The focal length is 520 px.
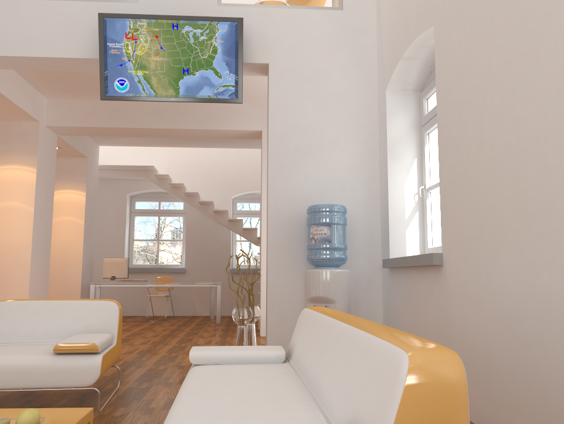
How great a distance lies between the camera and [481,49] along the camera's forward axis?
296 centimetres

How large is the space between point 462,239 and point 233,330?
18.1ft

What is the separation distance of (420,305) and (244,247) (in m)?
9.79

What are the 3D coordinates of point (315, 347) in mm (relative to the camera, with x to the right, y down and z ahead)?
(152, 611, 2353)

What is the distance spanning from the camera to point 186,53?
507 cm

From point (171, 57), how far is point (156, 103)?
8.93ft

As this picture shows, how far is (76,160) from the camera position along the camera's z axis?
374 inches

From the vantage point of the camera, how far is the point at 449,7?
344cm

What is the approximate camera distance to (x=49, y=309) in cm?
377

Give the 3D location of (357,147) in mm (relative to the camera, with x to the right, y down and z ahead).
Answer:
(766, -654, 5252)

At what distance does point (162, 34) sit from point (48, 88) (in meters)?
2.94

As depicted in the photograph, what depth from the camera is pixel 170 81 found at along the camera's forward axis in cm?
510

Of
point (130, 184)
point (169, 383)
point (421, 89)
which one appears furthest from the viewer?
point (130, 184)

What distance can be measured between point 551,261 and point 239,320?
10.5 feet

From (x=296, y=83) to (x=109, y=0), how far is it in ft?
6.86

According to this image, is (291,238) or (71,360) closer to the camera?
(71,360)

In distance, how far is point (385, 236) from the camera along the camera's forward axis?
4983mm

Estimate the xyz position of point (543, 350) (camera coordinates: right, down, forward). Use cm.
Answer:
(116, 61, 232)

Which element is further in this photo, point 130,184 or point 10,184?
point 130,184

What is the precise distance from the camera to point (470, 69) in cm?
311

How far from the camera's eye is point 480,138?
9.72ft

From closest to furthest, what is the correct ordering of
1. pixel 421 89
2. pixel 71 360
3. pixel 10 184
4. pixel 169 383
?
1. pixel 71 360
2. pixel 169 383
3. pixel 421 89
4. pixel 10 184
